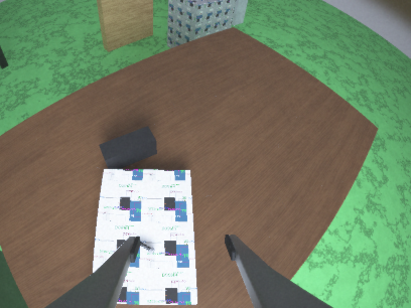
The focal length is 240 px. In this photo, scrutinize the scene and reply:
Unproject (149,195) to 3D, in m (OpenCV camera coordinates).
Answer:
(-0.078, 0.060, 0.328)

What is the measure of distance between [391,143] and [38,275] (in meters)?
2.035

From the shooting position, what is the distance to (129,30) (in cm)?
153.8

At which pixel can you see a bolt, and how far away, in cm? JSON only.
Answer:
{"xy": [147, 248], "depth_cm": 28.0}

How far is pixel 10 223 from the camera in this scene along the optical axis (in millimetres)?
279

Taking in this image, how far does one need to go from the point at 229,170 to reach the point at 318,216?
175mm

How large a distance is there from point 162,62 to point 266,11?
2.489 meters

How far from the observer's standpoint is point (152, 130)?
420 mm

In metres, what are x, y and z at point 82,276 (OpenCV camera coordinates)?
(-0.163, 0.170, 0.266)

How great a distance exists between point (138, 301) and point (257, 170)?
0.903 feet

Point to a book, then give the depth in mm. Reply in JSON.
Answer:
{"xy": [158, 227], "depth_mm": 304}

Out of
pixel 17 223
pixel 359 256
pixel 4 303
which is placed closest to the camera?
pixel 17 223

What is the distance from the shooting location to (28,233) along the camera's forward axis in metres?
0.280

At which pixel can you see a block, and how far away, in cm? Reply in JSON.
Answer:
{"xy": [129, 148], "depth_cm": 34.8}

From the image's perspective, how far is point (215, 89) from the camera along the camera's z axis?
0.506 meters

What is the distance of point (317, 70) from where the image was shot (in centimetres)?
177.1

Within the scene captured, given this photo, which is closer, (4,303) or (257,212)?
(257,212)

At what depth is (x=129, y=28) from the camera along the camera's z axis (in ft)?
5.023

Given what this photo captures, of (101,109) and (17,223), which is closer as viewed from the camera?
(17,223)

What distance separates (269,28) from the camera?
2097 mm
